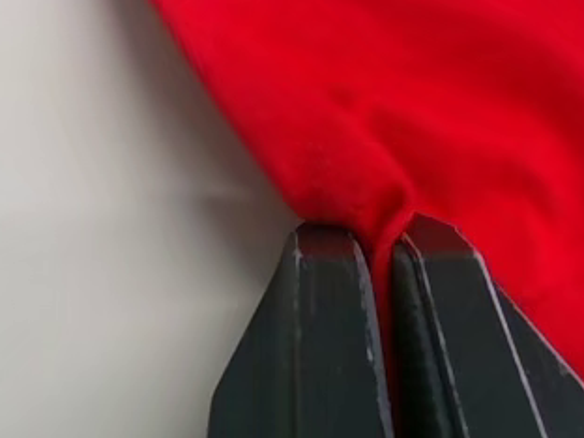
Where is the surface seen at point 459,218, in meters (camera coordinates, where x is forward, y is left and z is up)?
(0.096, -0.022, 0.000)

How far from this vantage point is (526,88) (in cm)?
11.1

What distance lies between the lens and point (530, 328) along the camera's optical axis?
2.71 inches

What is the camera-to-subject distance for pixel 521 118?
10.8cm

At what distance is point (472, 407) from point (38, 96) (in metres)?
0.073

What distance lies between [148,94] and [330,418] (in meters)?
0.062

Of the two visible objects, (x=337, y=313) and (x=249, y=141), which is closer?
(x=337, y=313)

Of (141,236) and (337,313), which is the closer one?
(337,313)

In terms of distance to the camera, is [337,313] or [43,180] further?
[43,180]

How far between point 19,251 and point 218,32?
4.1 centimetres

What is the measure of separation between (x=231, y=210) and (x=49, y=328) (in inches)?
1.08

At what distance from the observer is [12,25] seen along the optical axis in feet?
0.351

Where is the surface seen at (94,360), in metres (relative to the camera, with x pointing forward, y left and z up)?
(0.089, 0.024, -0.017)

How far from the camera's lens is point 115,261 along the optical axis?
0.094 metres

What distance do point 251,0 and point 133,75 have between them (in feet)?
0.069

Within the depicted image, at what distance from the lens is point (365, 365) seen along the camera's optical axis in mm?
63

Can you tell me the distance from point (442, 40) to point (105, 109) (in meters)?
0.051

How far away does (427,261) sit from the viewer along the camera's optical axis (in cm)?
7.2

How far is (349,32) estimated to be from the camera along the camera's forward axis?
110mm

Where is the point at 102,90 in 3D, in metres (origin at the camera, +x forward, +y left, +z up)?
(0.104, 0.027, 0.018)

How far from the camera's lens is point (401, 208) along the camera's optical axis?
3.47 inches
